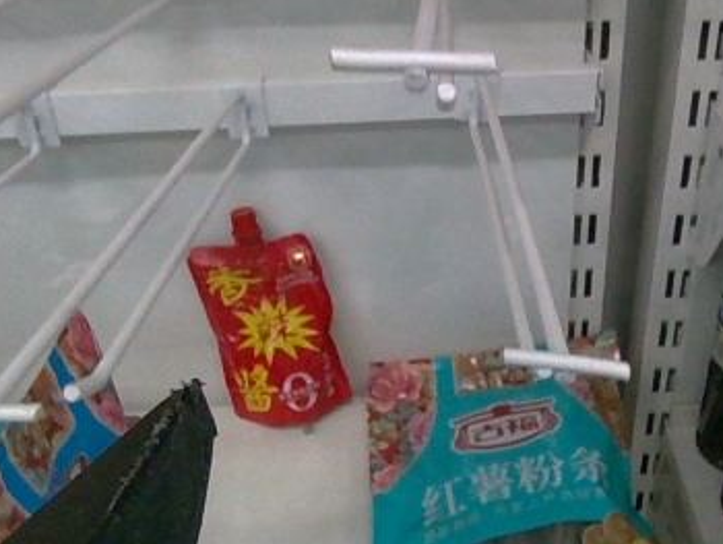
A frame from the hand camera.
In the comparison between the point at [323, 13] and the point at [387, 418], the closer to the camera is the point at [323, 13].
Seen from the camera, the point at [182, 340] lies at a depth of sixty-eight centimetres.
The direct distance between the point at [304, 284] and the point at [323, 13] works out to twenty centimetres.
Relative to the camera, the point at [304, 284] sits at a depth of sixty-three centimetres.
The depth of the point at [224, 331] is sixty-five centimetres.
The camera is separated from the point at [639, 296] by sixty-five centimetres.
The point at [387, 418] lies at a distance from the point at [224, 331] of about fourteen centimetres.
